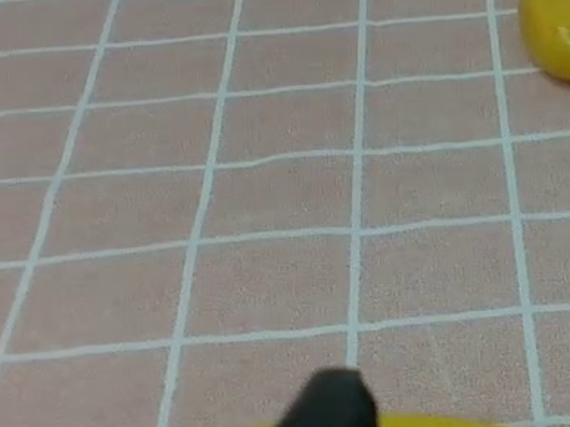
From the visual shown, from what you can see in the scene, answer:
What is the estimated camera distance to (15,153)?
0.427 metres

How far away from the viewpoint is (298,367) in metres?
0.337

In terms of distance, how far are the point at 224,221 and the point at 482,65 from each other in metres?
0.104

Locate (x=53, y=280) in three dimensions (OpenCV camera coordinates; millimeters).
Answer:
(-62, 18, 377)

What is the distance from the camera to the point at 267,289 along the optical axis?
0.361 m

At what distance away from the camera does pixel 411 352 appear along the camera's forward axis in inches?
13.19

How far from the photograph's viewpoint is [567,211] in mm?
365

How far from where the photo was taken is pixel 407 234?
0.369 meters

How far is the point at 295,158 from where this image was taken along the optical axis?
404 millimetres

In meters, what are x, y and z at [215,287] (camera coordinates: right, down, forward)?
(-0.018, 0.020, 0.365)

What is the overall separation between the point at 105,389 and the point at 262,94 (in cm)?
12.7

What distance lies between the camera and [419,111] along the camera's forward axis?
41.3cm

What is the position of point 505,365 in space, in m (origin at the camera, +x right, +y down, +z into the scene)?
(0.054, 0.038, 0.326)

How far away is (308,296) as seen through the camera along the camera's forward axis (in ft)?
1.169
